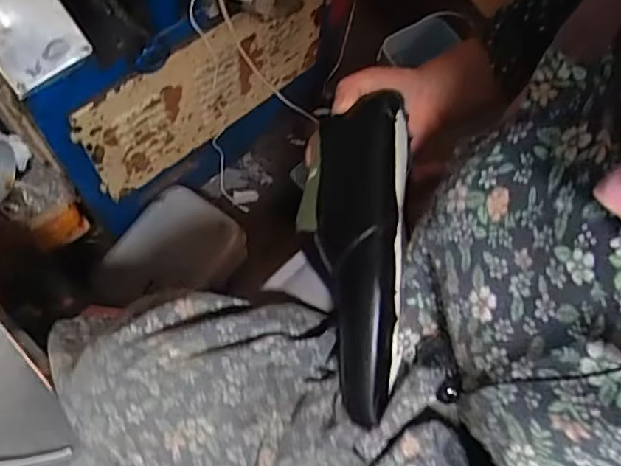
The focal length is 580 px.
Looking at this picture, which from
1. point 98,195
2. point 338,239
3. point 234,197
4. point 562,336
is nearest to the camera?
point 562,336

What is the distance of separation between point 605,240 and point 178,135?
3.387 ft

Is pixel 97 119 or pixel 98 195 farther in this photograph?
pixel 98 195

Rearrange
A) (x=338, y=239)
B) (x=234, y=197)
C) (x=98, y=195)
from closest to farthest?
(x=338, y=239) < (x=98, y=195) < (x=234, y=197)

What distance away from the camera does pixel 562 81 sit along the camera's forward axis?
11.52 inches

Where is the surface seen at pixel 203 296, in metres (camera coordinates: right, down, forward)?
(-0.095, 0.057, 0.517)

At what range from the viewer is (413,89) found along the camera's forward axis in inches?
20.85

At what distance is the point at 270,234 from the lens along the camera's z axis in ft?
4.932

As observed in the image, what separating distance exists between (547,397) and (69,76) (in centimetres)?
81.6

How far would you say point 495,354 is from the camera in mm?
318

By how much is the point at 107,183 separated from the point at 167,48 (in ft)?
1.010

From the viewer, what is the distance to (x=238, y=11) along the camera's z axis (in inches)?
39.93

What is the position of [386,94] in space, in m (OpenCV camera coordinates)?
(0.068, -0.123, 0.518)

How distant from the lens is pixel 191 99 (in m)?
1.129

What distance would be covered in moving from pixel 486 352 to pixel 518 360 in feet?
0.079

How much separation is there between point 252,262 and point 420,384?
41.38 inches

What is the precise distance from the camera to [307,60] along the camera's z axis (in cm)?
136.3

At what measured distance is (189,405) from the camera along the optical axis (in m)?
0.448

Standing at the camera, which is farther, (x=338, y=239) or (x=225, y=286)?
(x=225, y=286)

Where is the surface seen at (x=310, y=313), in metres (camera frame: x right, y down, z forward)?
(0.000, 0.072, 0.520)

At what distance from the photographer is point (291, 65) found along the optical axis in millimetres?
1320

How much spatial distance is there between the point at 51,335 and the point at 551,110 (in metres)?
0.565

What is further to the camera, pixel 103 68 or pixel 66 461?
pixel 103 68
